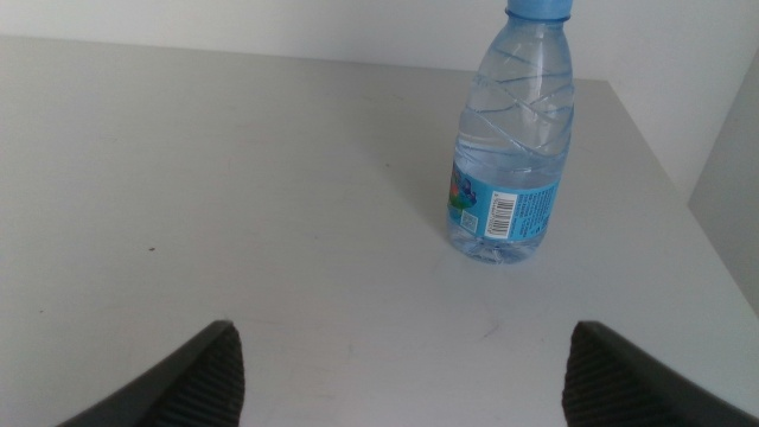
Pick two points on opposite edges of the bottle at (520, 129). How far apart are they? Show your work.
Real size ≈ 6.0 cm
Endpoints: (461, 119), (569, 138)
Size in the image = √((569 − 461)² + (138 − 119)²) = 110 px
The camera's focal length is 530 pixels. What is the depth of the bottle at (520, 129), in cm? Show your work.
Depth = focal length × real size ÷ size in the image = 530 × 6.0 ÷ 110 = 28.9 cm
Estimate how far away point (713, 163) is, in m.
0.611
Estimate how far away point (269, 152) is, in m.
0.452
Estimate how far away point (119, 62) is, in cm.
59.7
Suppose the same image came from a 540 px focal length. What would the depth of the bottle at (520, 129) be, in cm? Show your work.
Depth = focal length × real size ÷ size in the image = 540 × 6.0 ÷ 110 = 29.5 cm
